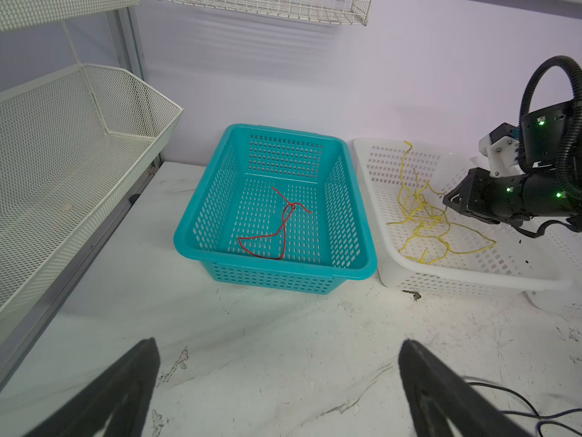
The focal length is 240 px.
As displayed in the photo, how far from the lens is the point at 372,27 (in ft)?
1.45

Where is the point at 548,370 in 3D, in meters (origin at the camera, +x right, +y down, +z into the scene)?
(0.366, 0.202, 0.368)

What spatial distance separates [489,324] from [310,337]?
0.965ft

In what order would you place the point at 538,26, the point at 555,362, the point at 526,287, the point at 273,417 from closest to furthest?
the point at 273,417 → the point at 526,287 → the point at 555,362 → the point at 538,26

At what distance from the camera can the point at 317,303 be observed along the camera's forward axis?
38.5 centimetres

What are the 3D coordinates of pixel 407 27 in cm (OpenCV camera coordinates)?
(20.5, -31.8, 44.1)

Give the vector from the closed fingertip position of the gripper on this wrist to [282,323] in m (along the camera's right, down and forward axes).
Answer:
(-0.008, 0.091, 0.262)

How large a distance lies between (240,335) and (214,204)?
0.646 feet

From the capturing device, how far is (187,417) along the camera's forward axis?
26.9 cm

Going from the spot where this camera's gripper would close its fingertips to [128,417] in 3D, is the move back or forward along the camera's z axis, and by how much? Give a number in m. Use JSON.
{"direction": "back", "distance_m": 0.017}

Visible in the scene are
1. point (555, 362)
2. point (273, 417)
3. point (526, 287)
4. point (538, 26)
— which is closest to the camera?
point (273, 417)

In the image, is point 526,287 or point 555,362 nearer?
point 526,287

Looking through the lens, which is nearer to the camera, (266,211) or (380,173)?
(266,211)

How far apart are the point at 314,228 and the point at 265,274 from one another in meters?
0.19

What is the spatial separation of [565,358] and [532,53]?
0.48m

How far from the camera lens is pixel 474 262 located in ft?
1.56

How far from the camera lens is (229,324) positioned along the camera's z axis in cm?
34.4

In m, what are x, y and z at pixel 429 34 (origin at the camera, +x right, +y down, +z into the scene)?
(0.246, -0.308, 0.447)

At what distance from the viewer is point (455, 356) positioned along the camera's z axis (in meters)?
0.36

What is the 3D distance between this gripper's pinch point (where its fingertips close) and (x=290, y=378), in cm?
25.6

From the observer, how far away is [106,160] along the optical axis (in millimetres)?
346

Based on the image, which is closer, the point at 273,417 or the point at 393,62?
the point at 273,417

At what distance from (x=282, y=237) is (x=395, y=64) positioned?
379 millimetres

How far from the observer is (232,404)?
28.4cm

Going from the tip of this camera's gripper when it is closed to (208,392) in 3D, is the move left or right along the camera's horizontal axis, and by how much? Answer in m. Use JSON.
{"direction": "left", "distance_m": 0.093}

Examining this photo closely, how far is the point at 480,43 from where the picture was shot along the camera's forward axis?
17.91 inches

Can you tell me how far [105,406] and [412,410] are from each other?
0.10 metres
